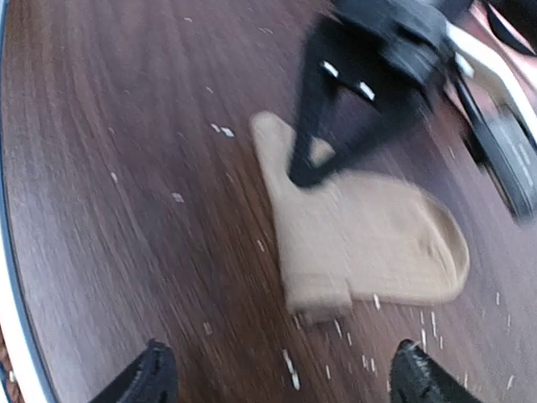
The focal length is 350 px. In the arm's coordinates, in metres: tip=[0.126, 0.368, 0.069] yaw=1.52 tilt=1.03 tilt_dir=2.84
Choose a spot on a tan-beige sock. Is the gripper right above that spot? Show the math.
Tan-beige sock: pixel (360, 236)
Spot straight below the gripper: (231, 365)
Gap right in the image ~ 0.073 m
Gap up in the image ~ 0.072 m
Image right, in the arm's axes = (cos(yaw), sin(yaw)) = (cos(1.52), sin(1.52)) = (0.051, 0.999)
Image up, in the arm's axes = (-sin(yaw), cos(yaw)) = (-0.999, 0.051)
Move = gap right * image right + gap up * image up = 0.073 * (0.051, 0.999) + 0.072 * (-0.999, 0.051) = (-0.068, 0.077) m
New position = tip + move = (0.126, 0.368) + (-0.068, 0.077) = (0.058, 0.445) m
Length of the move = sqrt((-0.068)**2 + 0.077**2) = 0.103 m
Lined up (within 0.02 m)? 0.103 >= 0.02, so no
